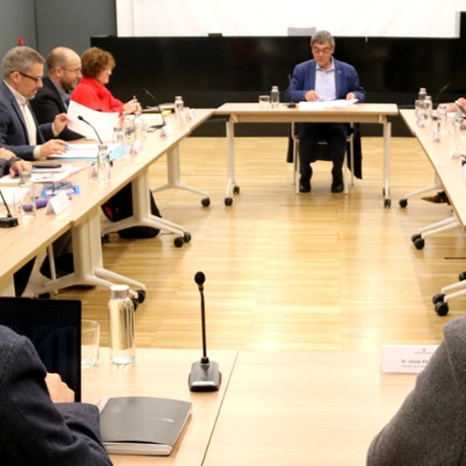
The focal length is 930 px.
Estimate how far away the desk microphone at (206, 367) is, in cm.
210.0
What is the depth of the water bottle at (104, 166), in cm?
451.2
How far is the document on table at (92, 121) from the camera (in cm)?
568.4
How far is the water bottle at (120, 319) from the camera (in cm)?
223.6
